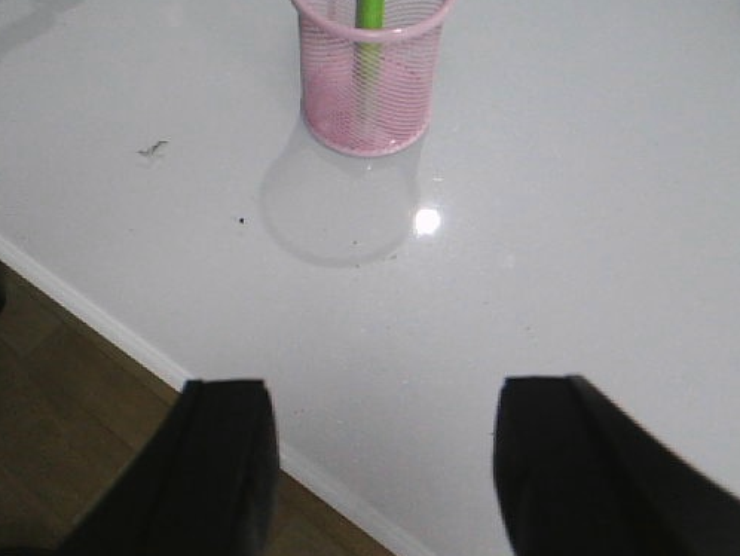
Of the surface at (709, 49) and the surface at (155, 452), the one farther from the camera is the surface at (709, 49).
Of the surface at (320, 141) and the surface at (321, 405), nearest the camera position is the surface at (321, 405).
From the look of it, the surface at (296, 351) is 38 cm from the camera.
Of the surface at (17, 455) and the surface at (737, 251), the one sitting further away is the surface at (17, 455).
